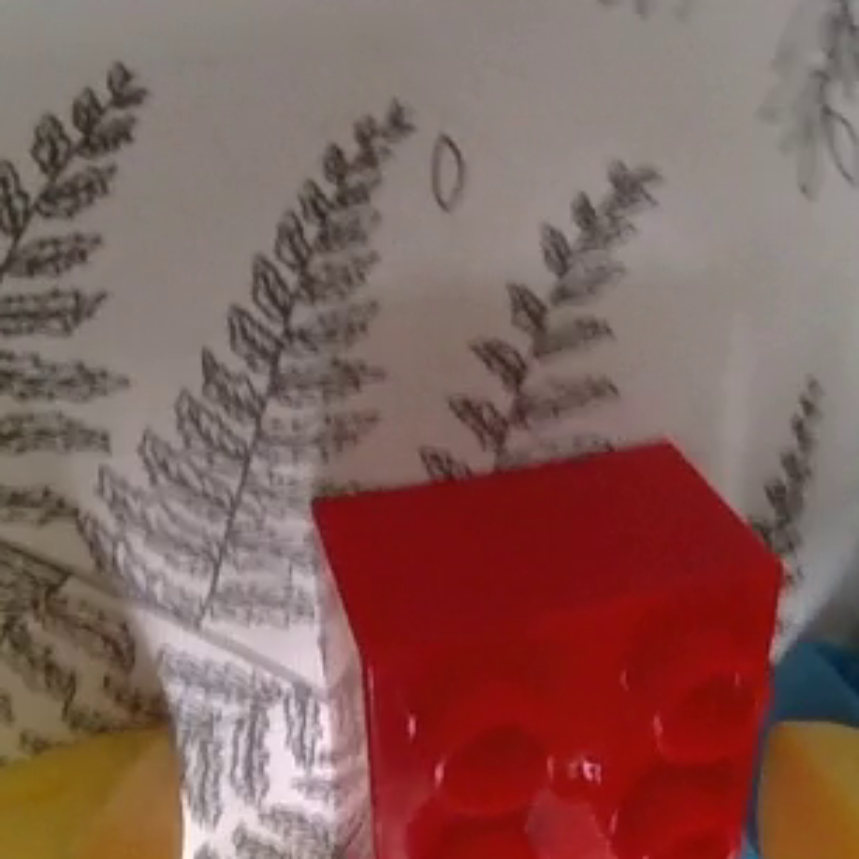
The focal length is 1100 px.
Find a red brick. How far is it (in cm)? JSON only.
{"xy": [545, 739], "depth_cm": 7.9}
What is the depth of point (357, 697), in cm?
7.8
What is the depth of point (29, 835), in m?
0.072
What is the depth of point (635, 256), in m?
0.086
